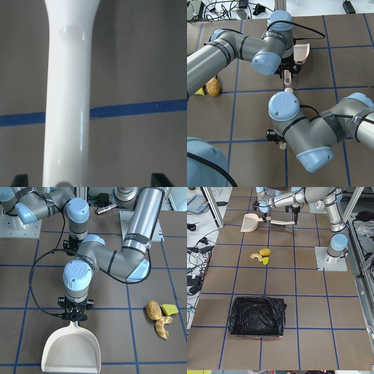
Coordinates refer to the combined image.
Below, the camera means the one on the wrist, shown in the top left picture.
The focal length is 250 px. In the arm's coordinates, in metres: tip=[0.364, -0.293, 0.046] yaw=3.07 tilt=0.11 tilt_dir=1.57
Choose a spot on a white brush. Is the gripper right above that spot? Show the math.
White brush: at (66, 99)
Where the gripper would land: (89, 184)
Offset right in the picture ≈ -0.013 m
Offset up in the picture ≈ 0.061 m
Picture right, in the arm's axes = (cos(yaw), sin(yaw)) = (cos(3.07), sin(3.07)) = (-0.997, 0.072)
Picture up, in the arm's axes = (-sin(yaw), cos(yaw)) = (-0.072, -0.997)
Move = offset right · picture right + offset up · picture up = -0.013 · (-0.997, 0.072) + 0.061 · (-0.072, -0.997) = (0.009, -0.062) m
Goal = tip + move = (0.364, -0.293) + (0.009, -0.062) = (0.373, -0.355) m
Length of the move = √(0.009² + (-0.062)²) = 0.063 m
Lined up (within 0.02 m)? 0.063 ≥ 0.02, so no
